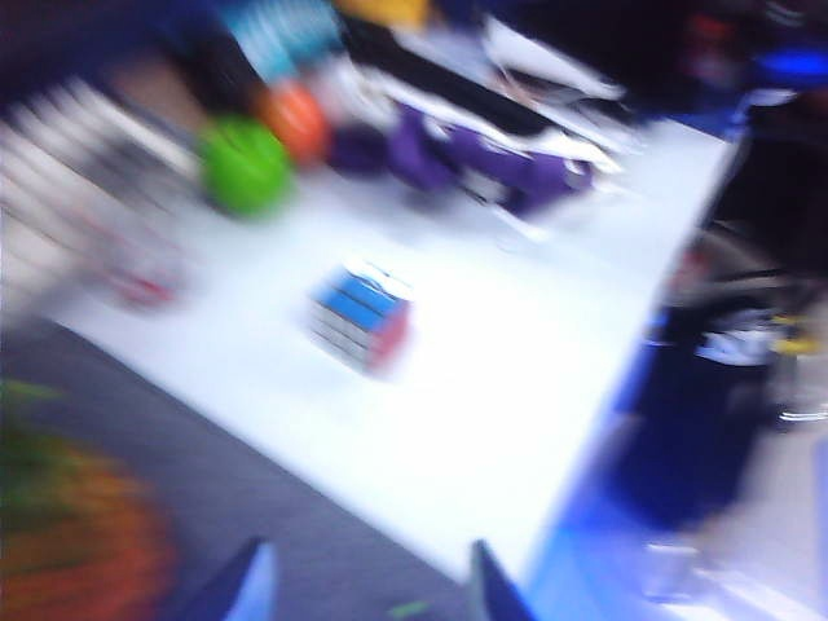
Input: Could you estimate how far the cube is from the camera?
Output: About 17.0 inches
Input: Tell me how wide the cube is.
Output: About 3.0 inches
